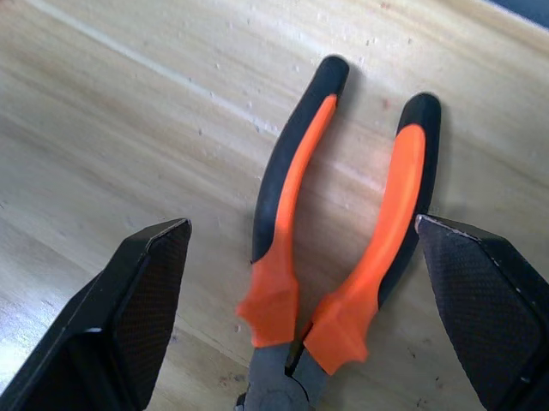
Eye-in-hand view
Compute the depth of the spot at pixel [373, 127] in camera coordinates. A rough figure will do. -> 0.14 metres
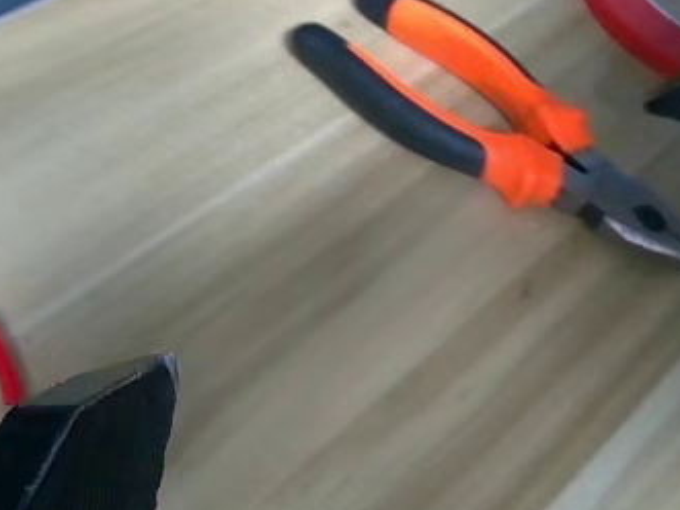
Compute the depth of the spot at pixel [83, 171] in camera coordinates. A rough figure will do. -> 0.27 metres
